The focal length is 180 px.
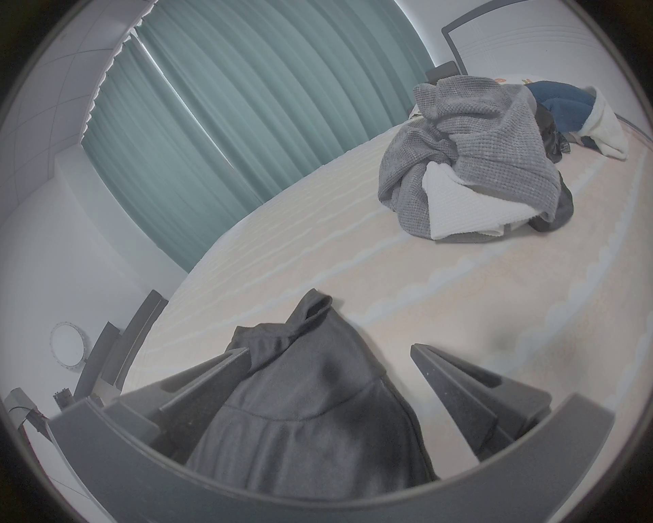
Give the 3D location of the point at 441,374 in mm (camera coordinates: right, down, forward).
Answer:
(51, 49, 60)

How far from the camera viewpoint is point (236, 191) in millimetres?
1381

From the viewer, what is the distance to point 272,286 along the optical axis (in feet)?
0.876

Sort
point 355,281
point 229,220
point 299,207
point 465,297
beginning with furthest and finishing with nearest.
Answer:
point 229,220
point 299,207
point 355,281
point 465,297

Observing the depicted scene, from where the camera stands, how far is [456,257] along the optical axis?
0.131 metres

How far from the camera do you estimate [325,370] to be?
11.7 centimetres

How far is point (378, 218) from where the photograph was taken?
9.42 inches

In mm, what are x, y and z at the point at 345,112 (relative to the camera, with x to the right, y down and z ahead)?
(138, -1042, 1000)

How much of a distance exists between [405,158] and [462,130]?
8.2 cm

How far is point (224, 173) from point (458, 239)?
167.0 centimetres

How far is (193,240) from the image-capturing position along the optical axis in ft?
5.615

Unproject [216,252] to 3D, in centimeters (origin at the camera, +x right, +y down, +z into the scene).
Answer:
(-62.0, -5.4, 89.2)

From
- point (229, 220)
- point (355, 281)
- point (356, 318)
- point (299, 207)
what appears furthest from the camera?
point (229, 220)

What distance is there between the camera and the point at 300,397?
0.113 metres

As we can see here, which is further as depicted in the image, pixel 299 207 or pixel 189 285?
pixel 189 285

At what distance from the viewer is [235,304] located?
0.957ft

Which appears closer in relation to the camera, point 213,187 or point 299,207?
point 299,207

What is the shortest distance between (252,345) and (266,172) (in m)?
1.436

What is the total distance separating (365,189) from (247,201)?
140.0 cm

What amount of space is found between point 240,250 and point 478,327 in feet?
2.024

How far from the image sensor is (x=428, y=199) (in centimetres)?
15.5

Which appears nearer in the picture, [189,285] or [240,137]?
[189,285]

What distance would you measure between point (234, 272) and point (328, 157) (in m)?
1.152
